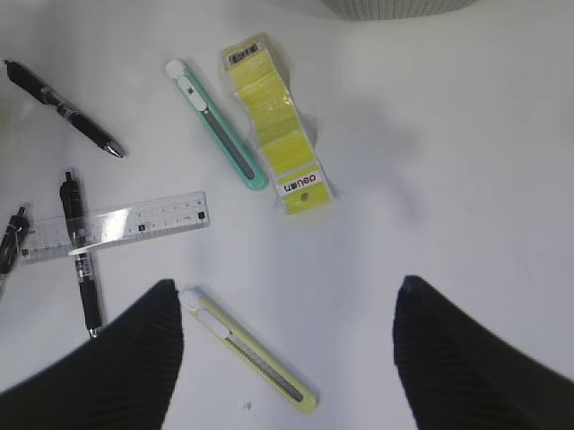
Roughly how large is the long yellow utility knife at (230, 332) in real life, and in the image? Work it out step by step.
Physical span ≈ 13.1 cm
Edge pixels: (183, 290), (315, 408)
Apparent span = √((315 - 183)² + (408 - 290)²) = 177 px
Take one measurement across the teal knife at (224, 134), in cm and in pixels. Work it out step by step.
Physical span ≈ 12.9 cm
Edge pixels: (171, 60), (262, 188)
Apparent span = √((262 - 171)² + (188 - 60)²) = 157 px
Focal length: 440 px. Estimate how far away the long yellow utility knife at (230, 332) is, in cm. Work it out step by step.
Distance from the camera = focal length × physical span / apparent span = 440 × 13.1 / 177 = 32.6 cm
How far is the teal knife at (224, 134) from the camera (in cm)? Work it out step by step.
Distance from the camera = focal length × physical span / apparent span = 440 × 12.9 / 157 = 36.2 cm
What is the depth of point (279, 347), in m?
0.335
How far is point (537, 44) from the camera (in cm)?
31.8
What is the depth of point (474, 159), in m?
0.320
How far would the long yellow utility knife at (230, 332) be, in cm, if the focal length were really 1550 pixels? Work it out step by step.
Distance from the camera = focal length × physical span / apparent span = 1550 × 13.1 / 177 = 114.7 cm
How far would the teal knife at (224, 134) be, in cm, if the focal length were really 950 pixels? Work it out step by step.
Distance from the camera = focal length × physical span / apparent span = 950 × 12.9 / 157 = 78.1 cm
